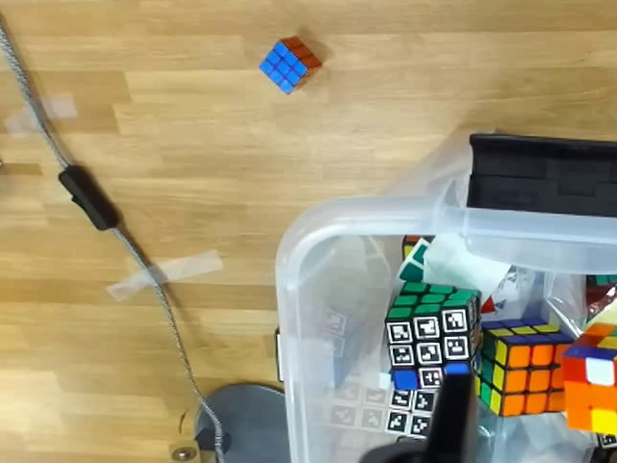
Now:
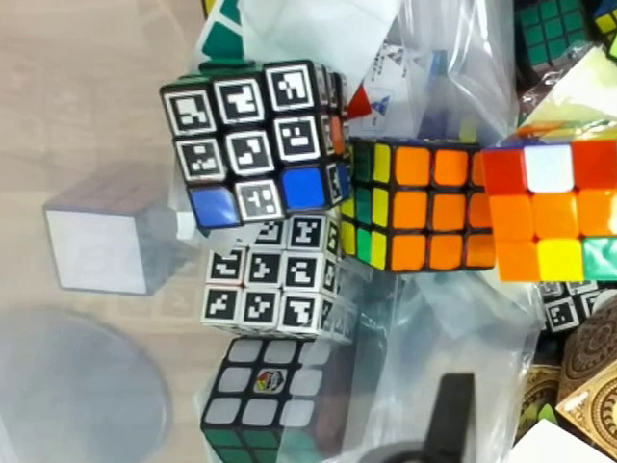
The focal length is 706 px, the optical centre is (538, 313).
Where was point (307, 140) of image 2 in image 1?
[461, 349]
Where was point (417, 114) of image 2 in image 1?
[523, 305]
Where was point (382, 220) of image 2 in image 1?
[499, 385]
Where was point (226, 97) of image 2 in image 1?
[419, 326]
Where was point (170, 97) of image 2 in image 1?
[390, 324]
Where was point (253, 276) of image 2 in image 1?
[417, 406]
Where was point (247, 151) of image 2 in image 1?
[428, 353]
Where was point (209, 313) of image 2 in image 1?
[389, 427]
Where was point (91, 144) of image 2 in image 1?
[350, 352]
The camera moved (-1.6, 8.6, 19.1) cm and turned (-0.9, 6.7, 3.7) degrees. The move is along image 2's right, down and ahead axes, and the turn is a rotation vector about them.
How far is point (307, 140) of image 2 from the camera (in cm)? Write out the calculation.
Match in image 1: (461, 349)
Lens distortion: small
Corrected for the turn = (461, 349) rotated by (0.9, -6.7, -3.7) degrees = (378, 346)
Disparity in y = 346 - 140 = 206 px
Pixels from centre = 346 - 313 = 33 px
Depth = (focal length * move down - pixels from centre * move ahead) / disparity = (706 * 8.6 - 33 * 19.1) / 206 = (6071.6 - 630.3) / 206 = 5441.3 / 206 = 26.4 cm
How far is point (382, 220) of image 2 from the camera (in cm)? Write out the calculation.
Match in image 1: (499, 385)
Lens distortion: small
Corrected for the turn = (499, 385) rotated by (0.9, -6.7, -3.7) degrees = (420, 380)
Disparity in y = 380 - 220 = 160 px
Pixels from centre = 380 - 313 = 67 px
Depth = (focal length * move down - pixels from centre * move ahead) / disparity = (706 * 8.6 - 67 * 19.1) / 160 = (6071.6 - 1279.7) / 160 = 4791.9 / 160 = 29.9 cm
